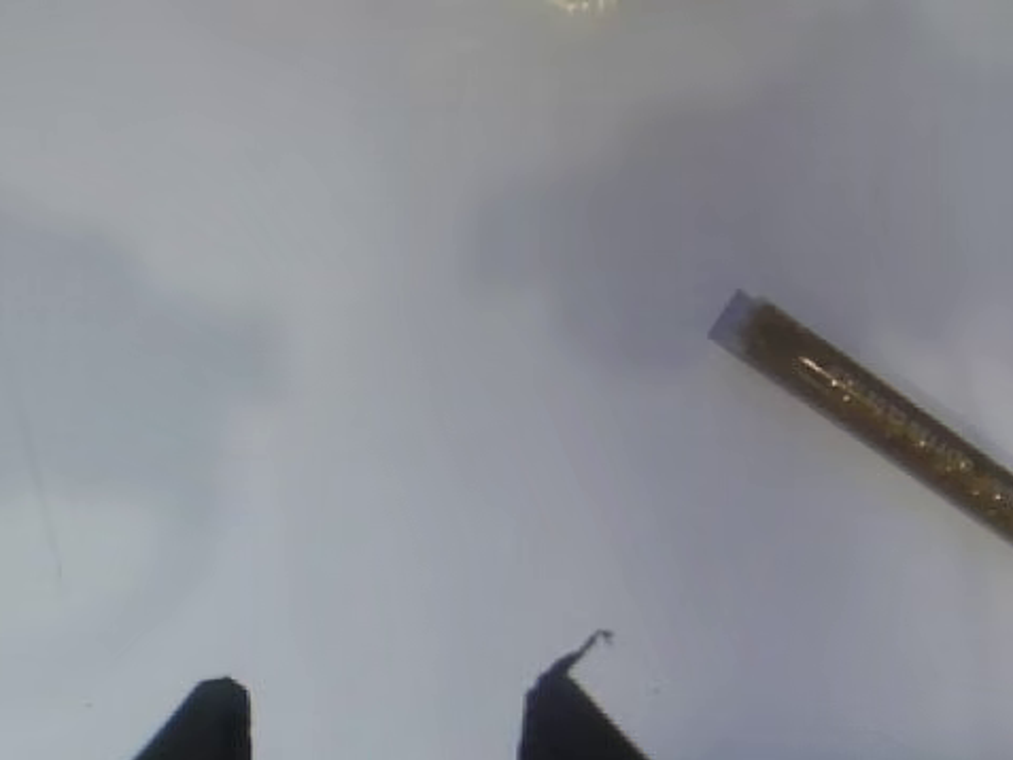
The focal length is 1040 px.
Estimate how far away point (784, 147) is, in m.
0.27
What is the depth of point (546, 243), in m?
0.27
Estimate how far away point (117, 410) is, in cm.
25.9
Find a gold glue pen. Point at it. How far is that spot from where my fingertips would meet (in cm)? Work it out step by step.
Where the fingertips would meet: pixel (388, 749), depth: about 12.0 cm
Gold glue pen: pixel (752, 327), depth: about 26.4 cm
Ahead = object depth - fingertip depth = 26.4 - 12.0 = 14.4 cm
Right of the fingertips: about 9.4 cm
Down from the fingertips: about -6.9 cm
Distance = sqrt(ahead^2 + right^2 + down^2) = sqrt(14.4^2 + 9.4^2 + (-6.9)^2) = 18.5 cm
